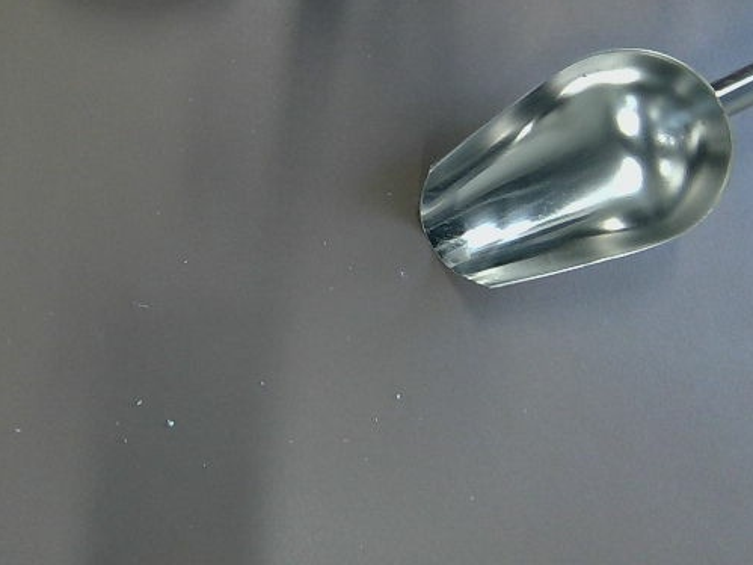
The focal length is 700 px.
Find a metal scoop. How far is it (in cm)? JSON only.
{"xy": [578, 168], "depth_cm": 34.4}
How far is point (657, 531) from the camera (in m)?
0.344
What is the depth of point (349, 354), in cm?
36.1
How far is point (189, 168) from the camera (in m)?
0.377
